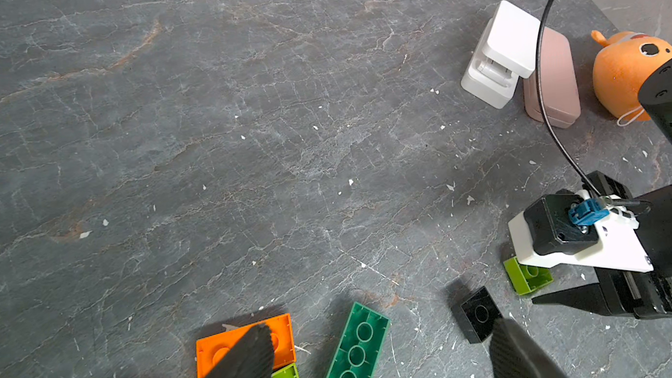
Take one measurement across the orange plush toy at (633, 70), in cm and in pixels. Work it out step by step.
True size ≈ 11.7 cm
Opposite edges: (633, 121), (634, 32)
Size in the image = √((634 - 633)² + (121 - 32)²) = 89 px
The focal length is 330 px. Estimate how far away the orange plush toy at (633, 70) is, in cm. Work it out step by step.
Distance from the camera = focal length · true size / size in the image = 330 · 11.7 / 89 = 43.4 cm
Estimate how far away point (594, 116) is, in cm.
48.5
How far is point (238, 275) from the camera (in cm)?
26.5
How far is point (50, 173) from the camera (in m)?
0.265
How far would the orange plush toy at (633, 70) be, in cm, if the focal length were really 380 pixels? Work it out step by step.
Distance from the camera = focal length · true size / size in the image = 380 · 11.7 / 89 = 50.0 cm
